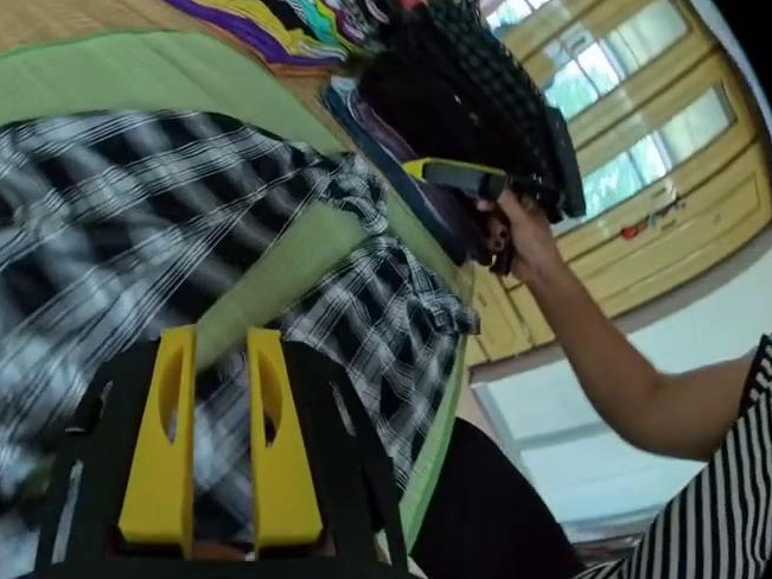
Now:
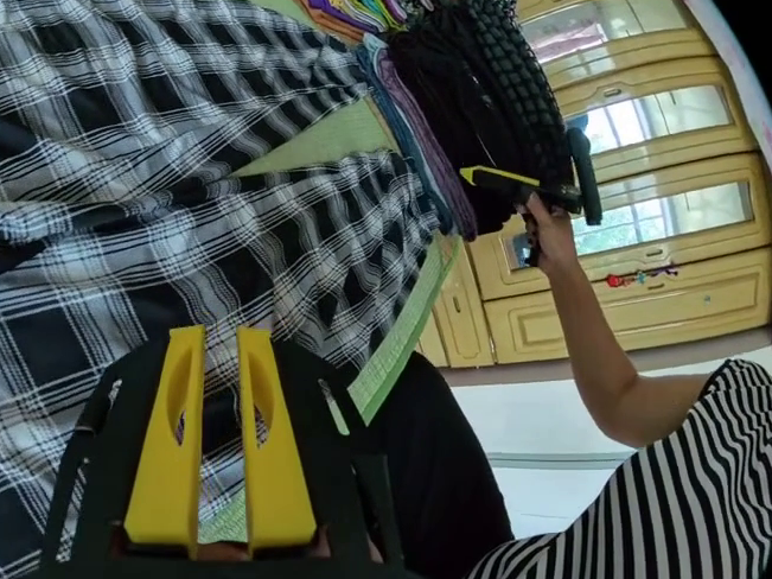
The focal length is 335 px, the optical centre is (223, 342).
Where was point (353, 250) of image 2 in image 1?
[382, 357]
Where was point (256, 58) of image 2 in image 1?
[233, 163]
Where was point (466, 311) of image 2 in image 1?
[493, 303]
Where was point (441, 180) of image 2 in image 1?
[446, 212]
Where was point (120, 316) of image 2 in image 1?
hidden
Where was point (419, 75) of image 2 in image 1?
[398, 108]
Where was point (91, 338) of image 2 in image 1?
hidden
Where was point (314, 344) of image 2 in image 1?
hidden
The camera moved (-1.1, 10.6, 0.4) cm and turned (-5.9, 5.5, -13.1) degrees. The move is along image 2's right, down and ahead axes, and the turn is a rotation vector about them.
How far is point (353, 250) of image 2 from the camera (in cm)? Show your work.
Same point in image 1: (382, 357)
Lens distortion: too large to triangulate
Depth ≈ 31.9 cm
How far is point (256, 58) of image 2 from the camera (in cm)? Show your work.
Same point in image 1: (233, 163)
Lens distortion: too large to triangulate
Depth ≈ 29.7 cm
